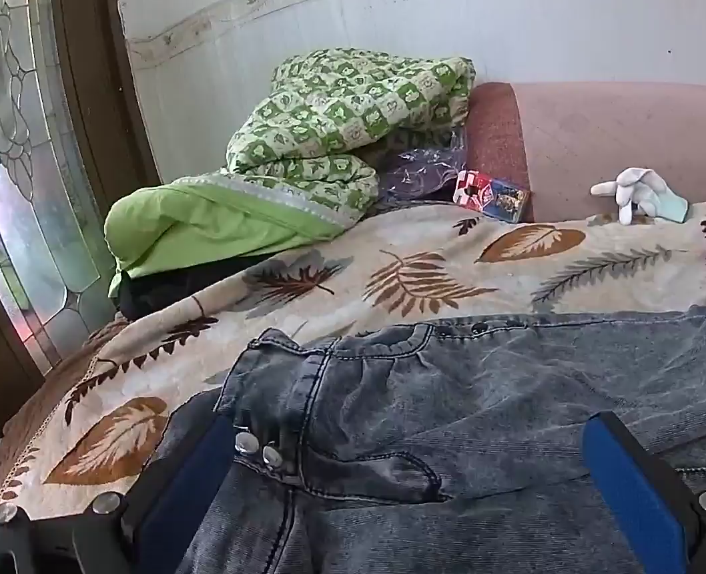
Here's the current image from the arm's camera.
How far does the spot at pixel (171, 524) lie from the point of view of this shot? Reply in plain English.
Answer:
About 7.2 centimetres.
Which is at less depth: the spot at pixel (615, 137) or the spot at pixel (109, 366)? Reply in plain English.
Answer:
The spot at pixel (109, 366) is nearer.
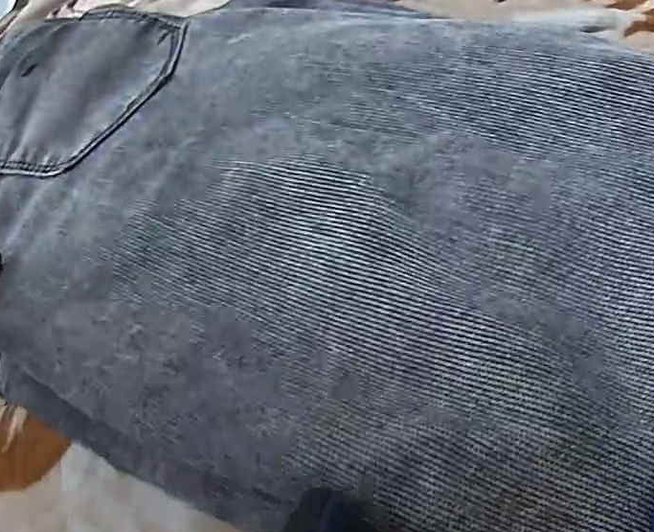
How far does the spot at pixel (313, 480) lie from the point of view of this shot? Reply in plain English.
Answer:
About 12.8 centimetres.
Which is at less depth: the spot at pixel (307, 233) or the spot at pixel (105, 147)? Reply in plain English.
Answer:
The spot at pixel (307, 233) is nearer.
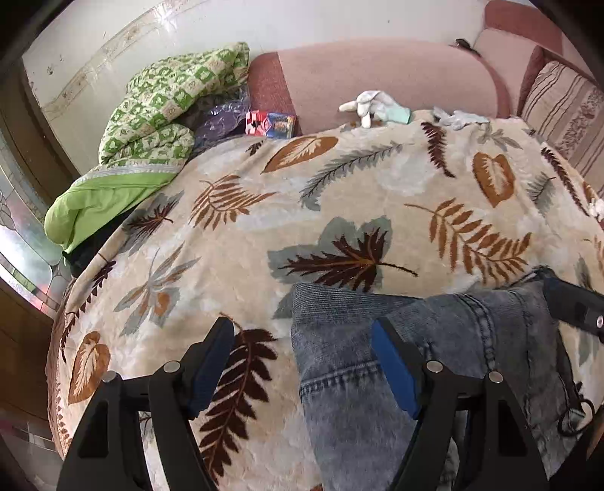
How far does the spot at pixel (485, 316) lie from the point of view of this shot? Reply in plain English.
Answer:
About 12.1 centimetres.
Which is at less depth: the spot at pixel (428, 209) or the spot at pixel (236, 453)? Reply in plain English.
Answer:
The spot at pixel (236, 453) is nearer.
